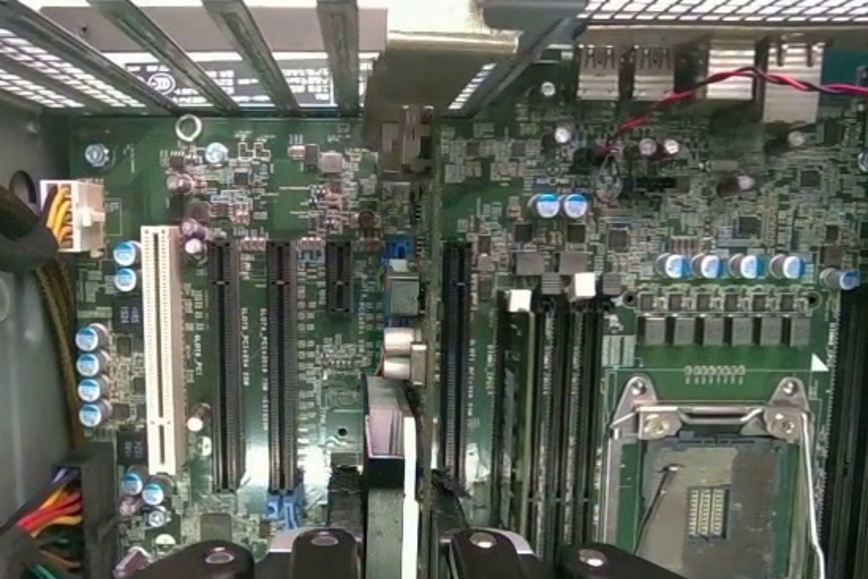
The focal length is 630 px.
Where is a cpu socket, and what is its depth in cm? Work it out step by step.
Location: (710, 499)
Edges: (601, 493), (815, 497)
Span in the image = √((815 − 601)² + (497 − 493)²) = 214 px
True span ≈ 7.8 cm
Distance = focal length × true span ÷ span in the image = 630 × 7.8 ÷ 214 = 23.0 cm
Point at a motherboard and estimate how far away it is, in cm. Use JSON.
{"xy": [334, 370], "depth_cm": 22.4}
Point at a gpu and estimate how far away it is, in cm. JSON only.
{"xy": [389, 465], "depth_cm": 12.9}
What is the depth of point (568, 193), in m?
0.218
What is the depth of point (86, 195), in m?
0.203
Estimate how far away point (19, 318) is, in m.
0.201
